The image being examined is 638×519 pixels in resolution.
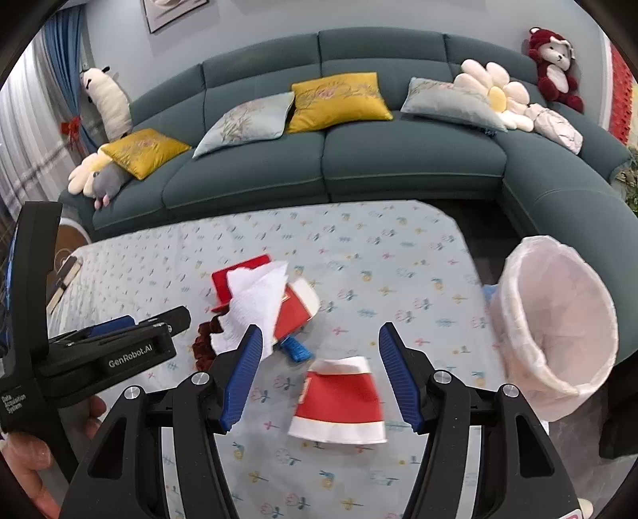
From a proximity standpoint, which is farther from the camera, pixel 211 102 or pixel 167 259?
pixel 211 102

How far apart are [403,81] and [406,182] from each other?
2.222 feet

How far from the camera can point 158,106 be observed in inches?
43.88

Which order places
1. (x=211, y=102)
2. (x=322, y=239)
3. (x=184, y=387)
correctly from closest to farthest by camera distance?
1. (x=184, y=387)
2. (x=322, y=239)
3. (x=211, y=102)

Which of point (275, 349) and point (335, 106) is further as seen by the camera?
point (335, 106)

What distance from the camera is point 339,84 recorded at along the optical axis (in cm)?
85.8

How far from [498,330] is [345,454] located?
8.76 inches

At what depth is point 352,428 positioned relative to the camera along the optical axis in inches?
7.11

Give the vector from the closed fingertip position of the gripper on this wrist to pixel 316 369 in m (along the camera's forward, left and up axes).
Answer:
(0.093, 0.005, -0.059)

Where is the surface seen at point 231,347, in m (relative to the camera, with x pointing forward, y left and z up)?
(0.248, 0.096, -0.086)

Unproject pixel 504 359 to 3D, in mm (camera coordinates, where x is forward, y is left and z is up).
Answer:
(213, -213, -105)

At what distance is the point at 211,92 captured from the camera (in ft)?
3.535

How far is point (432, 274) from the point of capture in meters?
0.309

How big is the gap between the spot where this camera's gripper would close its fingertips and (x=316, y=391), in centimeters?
11.0

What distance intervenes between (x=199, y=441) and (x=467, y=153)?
3.074 feet

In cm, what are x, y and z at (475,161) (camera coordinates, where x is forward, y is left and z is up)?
(67.6, -53.6, 36.8)

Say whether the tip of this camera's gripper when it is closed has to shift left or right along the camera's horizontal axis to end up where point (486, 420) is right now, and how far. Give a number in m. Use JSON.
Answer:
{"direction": "right", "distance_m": 0.059}

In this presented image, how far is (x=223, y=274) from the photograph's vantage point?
0.316 metres

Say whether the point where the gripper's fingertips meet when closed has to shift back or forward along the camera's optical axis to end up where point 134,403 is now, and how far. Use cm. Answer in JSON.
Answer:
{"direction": "back", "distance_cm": 7.2}

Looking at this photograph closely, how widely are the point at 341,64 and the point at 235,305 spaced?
1312mm

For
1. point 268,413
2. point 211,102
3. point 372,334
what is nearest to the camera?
point 268,413

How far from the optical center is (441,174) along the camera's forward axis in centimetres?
72.1

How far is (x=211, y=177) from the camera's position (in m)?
0.828

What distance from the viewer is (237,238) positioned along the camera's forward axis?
0.430 m

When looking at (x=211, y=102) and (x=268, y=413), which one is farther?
(x=211, y=102)

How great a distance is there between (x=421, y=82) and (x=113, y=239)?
1.358 metres

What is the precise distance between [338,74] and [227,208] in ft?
2.863
